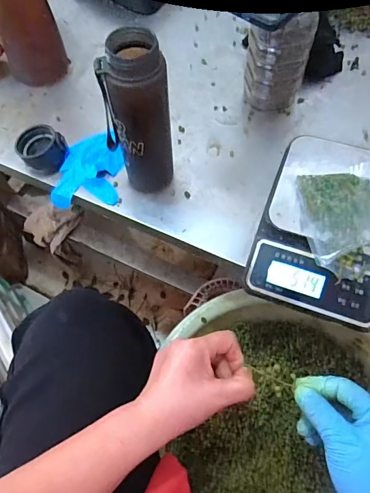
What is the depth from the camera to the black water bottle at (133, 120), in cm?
45.5
